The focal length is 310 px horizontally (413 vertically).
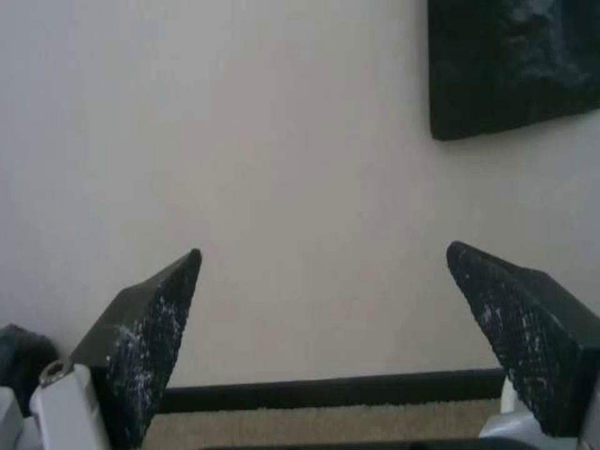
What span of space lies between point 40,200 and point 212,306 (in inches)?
14.81

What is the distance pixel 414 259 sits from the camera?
22.15 inches

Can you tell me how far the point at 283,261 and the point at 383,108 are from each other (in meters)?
0.273

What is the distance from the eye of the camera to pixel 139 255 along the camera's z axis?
62.2cm

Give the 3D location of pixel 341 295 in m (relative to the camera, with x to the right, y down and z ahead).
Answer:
(0.079, 0.098, 0.602)

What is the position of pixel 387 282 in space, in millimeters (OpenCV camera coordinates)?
(163, 78, 583)

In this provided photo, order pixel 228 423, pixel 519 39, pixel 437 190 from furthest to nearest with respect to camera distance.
pixel 228 423 > pixel 437 190 > pixel 519 39

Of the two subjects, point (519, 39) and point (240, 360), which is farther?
point (240, 360)

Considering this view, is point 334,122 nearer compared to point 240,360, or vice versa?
point 334,122

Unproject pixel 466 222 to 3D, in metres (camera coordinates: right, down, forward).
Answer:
(0.287, -0.007, 0.531)

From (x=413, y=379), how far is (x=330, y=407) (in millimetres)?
180

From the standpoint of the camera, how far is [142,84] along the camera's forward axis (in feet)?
1.668

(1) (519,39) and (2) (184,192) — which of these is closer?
(1) (519,39)

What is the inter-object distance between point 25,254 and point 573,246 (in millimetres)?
1074

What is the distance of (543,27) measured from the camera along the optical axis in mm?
391

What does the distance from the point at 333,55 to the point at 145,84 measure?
1.023 ft

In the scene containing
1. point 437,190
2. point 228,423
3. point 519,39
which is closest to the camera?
point 519,39

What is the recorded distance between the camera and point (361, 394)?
2.144 feet

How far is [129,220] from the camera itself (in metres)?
0.599

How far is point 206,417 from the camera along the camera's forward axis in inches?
27.71

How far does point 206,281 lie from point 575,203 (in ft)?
2.169

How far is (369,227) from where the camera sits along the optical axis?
21.71 inches

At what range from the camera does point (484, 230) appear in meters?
0.532
